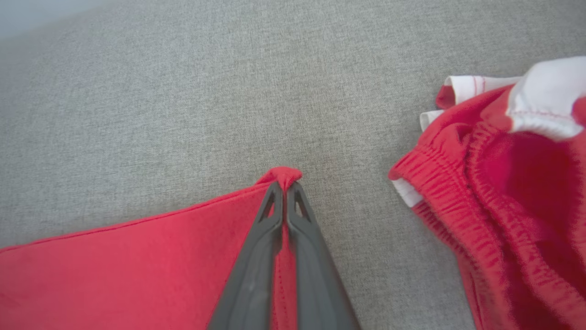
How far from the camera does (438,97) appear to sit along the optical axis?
0.126 meters

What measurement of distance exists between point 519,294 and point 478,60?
0.434ft

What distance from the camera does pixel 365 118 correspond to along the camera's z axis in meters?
0.132

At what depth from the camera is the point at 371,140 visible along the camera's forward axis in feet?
0.419

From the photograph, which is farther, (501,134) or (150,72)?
(150,72)

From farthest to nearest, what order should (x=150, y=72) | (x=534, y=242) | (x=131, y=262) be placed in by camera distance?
(x=150, y=72)
(x=131, y=262)
(x=534, y=242)

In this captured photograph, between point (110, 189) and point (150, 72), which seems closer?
point (110, 189)

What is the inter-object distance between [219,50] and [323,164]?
0.366 ft

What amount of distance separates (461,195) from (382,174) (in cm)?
4.1

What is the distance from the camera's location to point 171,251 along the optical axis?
12.4 cm

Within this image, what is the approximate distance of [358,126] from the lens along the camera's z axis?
5.14 inches

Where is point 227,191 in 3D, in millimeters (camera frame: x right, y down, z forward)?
(-38, 16, 131)

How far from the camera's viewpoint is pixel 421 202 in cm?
10.8

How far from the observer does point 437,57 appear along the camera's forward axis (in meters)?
0.138

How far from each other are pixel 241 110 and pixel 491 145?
0.418 feet

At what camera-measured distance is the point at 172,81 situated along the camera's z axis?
0.156 m

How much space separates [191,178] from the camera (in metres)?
0.135

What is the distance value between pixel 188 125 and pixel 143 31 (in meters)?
0.104

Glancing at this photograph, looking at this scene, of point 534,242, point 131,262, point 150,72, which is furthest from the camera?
point 150,72

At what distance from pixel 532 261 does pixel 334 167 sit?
0.280 feet

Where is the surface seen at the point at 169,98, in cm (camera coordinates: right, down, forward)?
(-8.4, -4.4, 15.2)

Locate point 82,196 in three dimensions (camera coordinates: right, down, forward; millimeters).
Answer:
(-138, 22, 143)

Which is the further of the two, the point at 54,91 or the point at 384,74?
the point at 54,91
